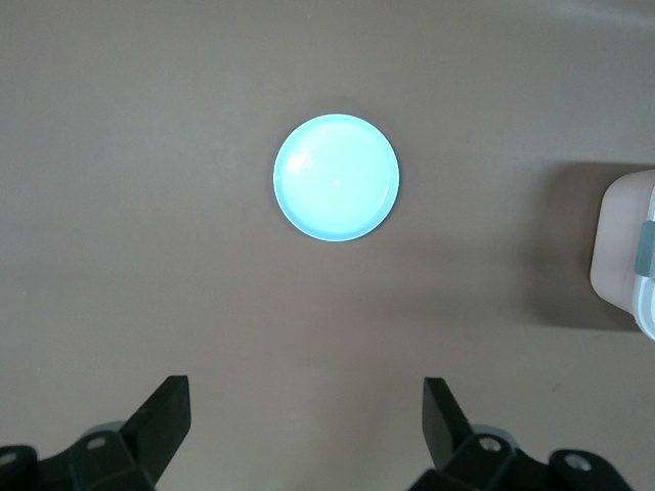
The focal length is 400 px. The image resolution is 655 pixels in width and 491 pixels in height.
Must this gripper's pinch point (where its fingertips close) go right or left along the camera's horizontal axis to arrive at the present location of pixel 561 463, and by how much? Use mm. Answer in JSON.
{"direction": "right", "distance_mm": 67}

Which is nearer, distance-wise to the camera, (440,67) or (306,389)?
(440,67)

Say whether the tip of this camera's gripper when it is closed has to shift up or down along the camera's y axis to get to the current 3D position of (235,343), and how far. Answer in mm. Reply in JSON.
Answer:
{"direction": "down", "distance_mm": 91}

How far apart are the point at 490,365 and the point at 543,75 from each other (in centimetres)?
45.5

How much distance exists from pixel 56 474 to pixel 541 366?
69.6 cm

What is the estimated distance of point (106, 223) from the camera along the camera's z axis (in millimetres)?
630

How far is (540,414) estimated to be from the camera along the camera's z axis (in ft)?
2.150

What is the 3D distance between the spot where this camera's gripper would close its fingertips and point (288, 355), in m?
0.505

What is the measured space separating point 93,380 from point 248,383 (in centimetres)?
26.6

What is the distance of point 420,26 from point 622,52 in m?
0.296

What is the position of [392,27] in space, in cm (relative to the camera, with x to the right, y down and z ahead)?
(9.0, -32.5, 57.5)

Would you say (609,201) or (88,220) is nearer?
(609,201)

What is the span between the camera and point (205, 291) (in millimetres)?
641

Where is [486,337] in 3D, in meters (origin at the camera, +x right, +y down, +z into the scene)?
(0.252, 0.141, 0.639)

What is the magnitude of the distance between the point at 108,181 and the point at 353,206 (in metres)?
0.386

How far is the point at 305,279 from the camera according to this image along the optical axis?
24.94 inches

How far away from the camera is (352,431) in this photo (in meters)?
0.670

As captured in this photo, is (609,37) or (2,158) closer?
(609,37)

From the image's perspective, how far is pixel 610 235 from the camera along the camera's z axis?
558 millimetres

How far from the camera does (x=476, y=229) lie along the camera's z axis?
614 mm

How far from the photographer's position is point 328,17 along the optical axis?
0.576 metres

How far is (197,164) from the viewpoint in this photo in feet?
2.008

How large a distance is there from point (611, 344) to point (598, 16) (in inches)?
19.54

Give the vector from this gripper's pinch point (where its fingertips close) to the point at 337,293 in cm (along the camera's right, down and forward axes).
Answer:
(2.1, 0.7, 47.1)

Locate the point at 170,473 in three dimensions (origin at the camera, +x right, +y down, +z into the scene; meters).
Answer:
(-0.282, 0.393, 0.692)

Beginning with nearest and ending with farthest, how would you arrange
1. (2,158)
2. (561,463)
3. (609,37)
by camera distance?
(561,463)
(609,37)
(2,158)

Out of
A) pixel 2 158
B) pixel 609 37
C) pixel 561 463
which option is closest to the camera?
pixel 561 463
